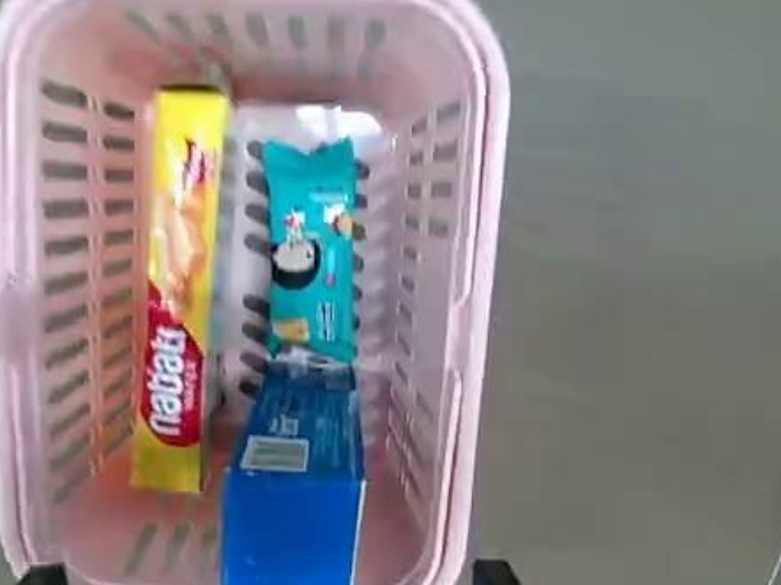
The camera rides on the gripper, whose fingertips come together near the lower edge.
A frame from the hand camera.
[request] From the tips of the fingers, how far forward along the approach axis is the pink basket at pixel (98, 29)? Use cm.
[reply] 14.9 cm
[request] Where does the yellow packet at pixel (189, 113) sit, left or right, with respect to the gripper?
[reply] left
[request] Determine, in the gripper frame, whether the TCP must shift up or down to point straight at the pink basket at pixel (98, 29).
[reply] up
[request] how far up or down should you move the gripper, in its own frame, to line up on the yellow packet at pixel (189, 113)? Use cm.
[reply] up 13.1 cm
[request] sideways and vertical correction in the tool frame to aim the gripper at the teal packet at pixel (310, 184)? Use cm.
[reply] right 0.5 cm, then up 10.5 cm
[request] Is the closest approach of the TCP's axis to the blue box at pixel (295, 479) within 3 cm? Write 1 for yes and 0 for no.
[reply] 1
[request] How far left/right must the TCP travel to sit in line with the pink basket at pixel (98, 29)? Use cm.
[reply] left 8.3 cm
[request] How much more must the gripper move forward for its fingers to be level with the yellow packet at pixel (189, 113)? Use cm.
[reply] 17.0 cm
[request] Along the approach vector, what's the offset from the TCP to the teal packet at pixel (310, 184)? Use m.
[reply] 0.232 m
